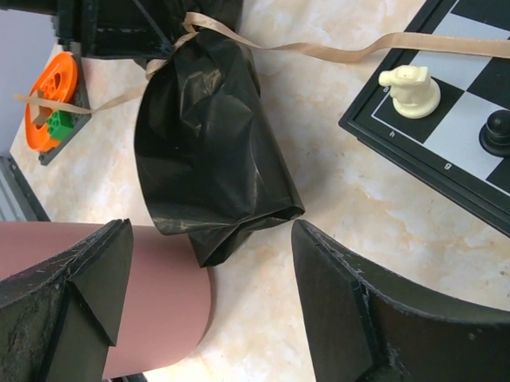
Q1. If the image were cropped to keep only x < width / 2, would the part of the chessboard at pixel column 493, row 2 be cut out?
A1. yes

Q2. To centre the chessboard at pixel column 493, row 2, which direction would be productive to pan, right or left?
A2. right

